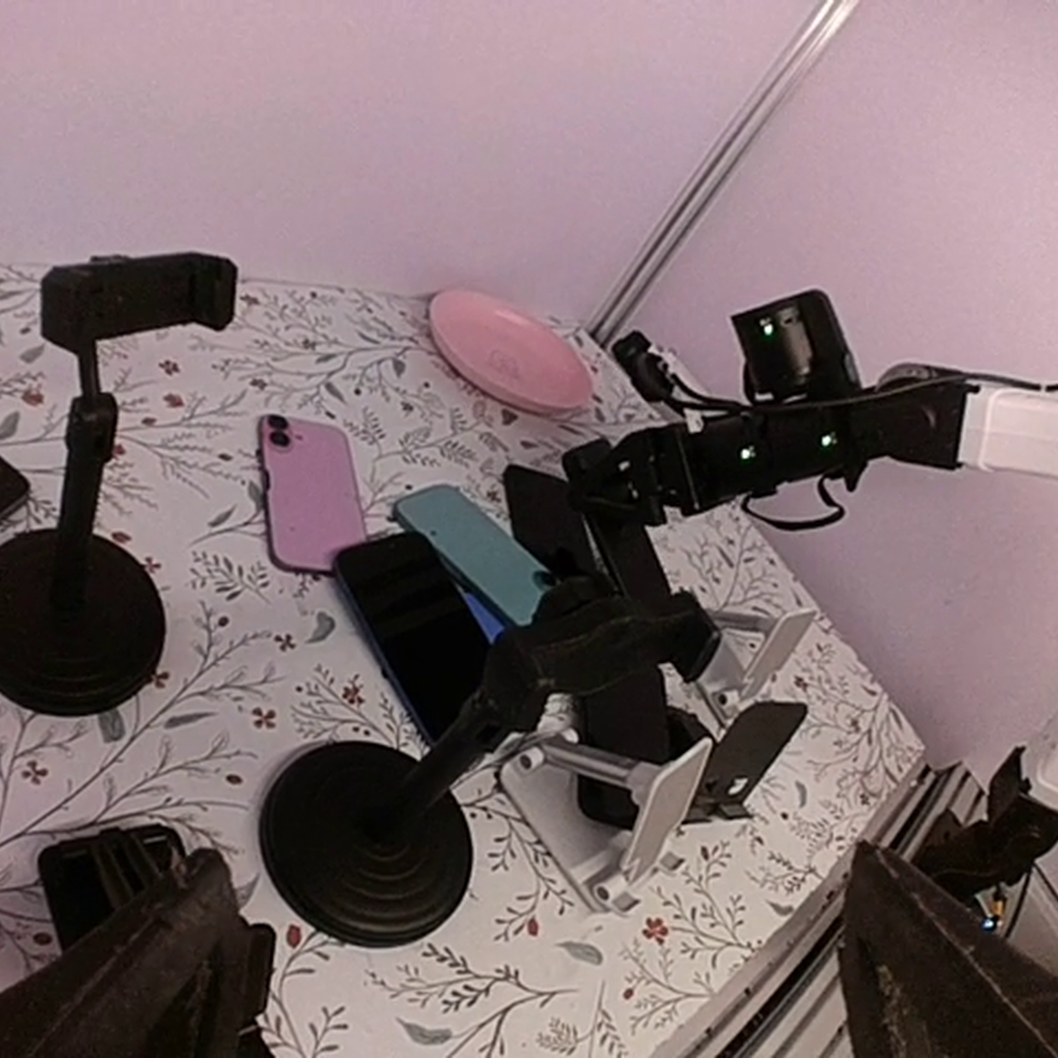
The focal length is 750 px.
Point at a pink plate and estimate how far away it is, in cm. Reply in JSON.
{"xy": [510, 353], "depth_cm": 81.7}
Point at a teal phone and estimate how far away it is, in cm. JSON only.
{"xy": [470, 541], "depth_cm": 55.3}
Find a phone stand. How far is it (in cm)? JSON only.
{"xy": [65, 611], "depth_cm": 32.7}
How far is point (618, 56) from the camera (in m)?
0.681
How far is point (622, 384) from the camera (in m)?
0.940
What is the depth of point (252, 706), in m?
0.377
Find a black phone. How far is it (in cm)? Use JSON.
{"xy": [426, 638], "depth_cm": 45.7}
